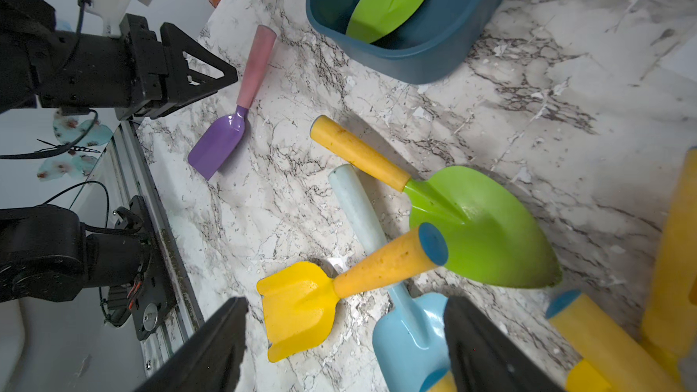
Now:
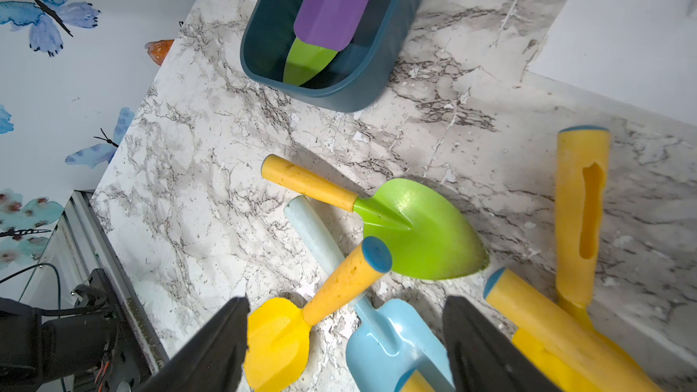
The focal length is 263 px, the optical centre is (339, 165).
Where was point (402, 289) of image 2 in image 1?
[444, 285]
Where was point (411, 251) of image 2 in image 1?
[463, 248]
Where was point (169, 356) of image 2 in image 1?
[195, 291]
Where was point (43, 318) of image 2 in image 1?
[87, 232]
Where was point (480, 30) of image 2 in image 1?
[597, 10]
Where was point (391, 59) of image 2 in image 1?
[477, 30]
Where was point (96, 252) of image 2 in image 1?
[137, 180]
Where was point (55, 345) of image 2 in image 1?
[97, 256]
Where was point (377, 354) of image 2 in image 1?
[406, 343]
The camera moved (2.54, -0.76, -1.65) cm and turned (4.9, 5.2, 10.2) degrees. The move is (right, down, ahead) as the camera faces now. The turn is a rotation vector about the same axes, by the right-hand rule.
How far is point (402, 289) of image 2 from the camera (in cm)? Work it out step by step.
Same point in image 1: (444, 285)
Lens distortion: small, but non-square pixels can throw off triangulation
Estimated depth ≈ 22.0 cm
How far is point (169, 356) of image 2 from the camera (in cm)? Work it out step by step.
Same point in image 1: (195, 291)
Lens distortion: small, but non-square pixels can throw off triangulation
Estimated depth ≈ 31.3 cm
